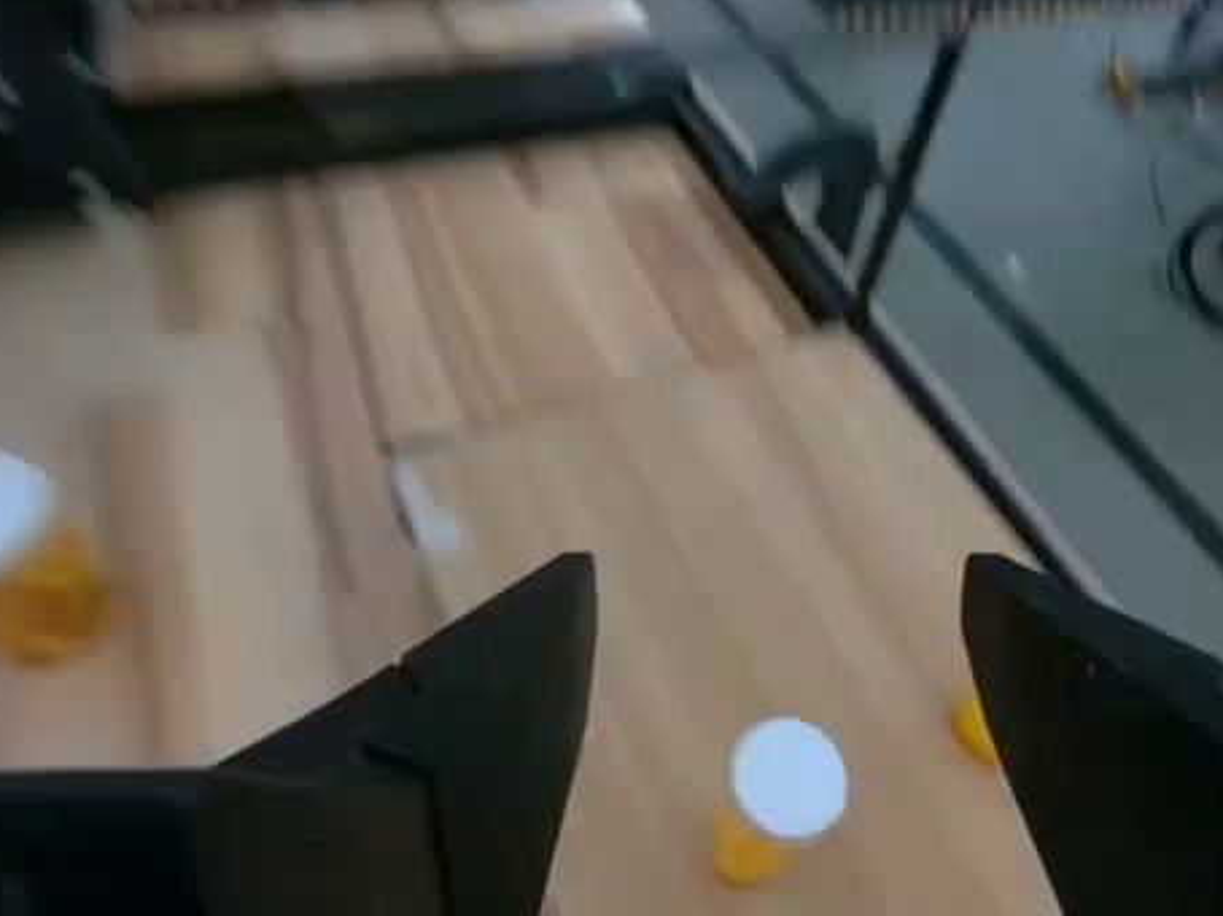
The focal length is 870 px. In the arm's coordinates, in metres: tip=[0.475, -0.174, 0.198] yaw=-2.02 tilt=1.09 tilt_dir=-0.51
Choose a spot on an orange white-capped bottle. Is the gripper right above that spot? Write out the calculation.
Orange white-capped bottle: at (787, 788)
Where the gripper would land: below the picture
Offset right in the picture ≈ 0.019 m
Offset up in the picture ≈ 0.011 m
Picture right, in the arm's axes = (cos(yaw), sin(yaw)) = (cos(-2.02), sin(-2.02)) = (-0.434, -0.901)
Picture up, in the arm's axes = (-sin(yaw), cos(yaw)) = (0.901, -0.434)
Move = offset right × picture right + offset up × picture up = 0.019 × (-0.434, -0.901) + 0.011 × (0.901, -0.434) = (0.002, -0.022) m
New position = tip + move = (0.475, -0.174) + (0.002, -0.022) = (0.477, -0.196) m
Distance to move = √(0.002² + (-0.022)²) = 0.022 m
Lined up (within 0.02 m)? 0.022 ≥ 0.02, so no
